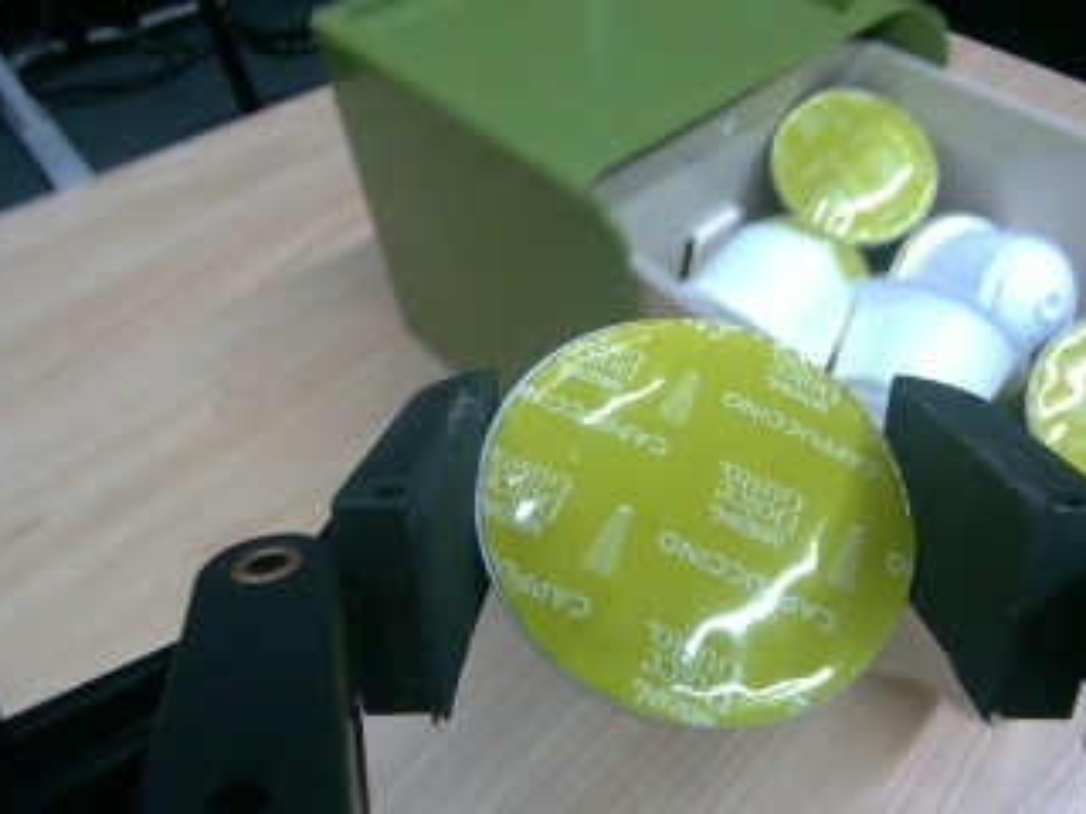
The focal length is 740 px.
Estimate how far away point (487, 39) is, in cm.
21.7
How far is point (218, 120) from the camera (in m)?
1.519
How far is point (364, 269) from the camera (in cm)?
33.8
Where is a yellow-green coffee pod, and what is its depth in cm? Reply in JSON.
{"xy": [697, 534], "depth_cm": 8.1}
